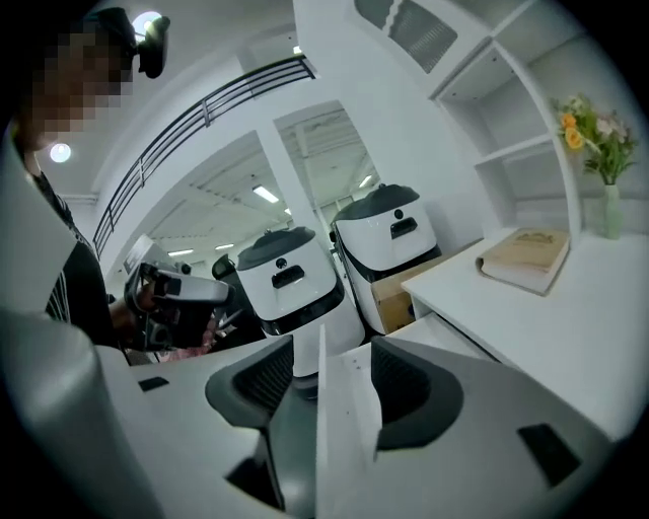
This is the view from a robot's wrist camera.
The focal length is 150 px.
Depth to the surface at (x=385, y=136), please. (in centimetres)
Approximately 101.1 centimetres.
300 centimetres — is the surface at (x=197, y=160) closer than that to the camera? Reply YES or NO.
YES
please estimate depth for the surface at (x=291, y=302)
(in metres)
Somewhere near 0.794 metres.
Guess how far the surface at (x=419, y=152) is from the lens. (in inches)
About 31.0 inches from the camera.
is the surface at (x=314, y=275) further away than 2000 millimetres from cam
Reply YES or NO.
NO
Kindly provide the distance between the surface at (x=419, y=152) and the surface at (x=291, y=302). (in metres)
They're about 1.229 metres apart.
